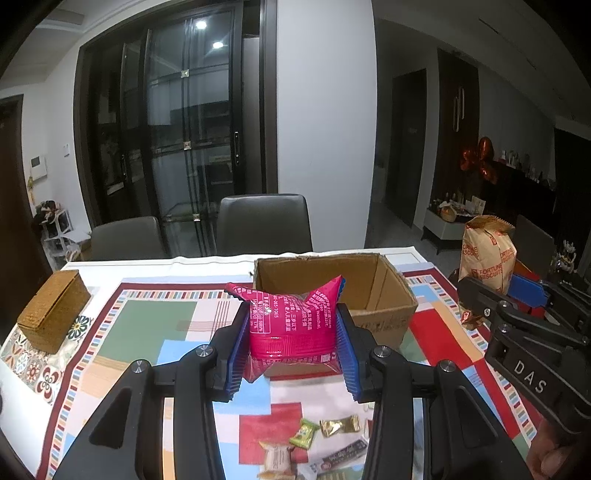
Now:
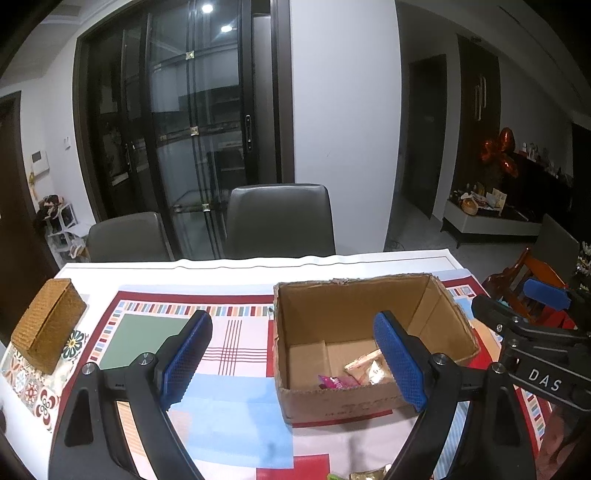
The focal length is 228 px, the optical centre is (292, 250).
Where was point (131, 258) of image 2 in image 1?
[131, 257]
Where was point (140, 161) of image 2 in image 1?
[134, 171]
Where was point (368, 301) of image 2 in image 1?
[328, 275]
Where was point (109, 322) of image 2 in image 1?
[113, 307]
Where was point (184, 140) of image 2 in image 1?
[177, 153]
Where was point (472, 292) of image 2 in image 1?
[435, 281]
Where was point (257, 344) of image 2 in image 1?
hidden
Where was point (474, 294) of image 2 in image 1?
[435, 282]
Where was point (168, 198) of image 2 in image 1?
[161, 208]
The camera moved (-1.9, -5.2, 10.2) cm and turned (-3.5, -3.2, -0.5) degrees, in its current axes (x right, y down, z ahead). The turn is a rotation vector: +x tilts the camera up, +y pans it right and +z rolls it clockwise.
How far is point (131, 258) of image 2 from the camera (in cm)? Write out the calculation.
Match in image 1: (131, 257)
Lens distortion: too large to triangulate
Depth by eye ~ 64.1 cm
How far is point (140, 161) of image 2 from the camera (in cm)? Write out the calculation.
Match in image 1: (134, 171)
Lens distortion: too large to triangulate
Depth by eye ~ 121.9 cm
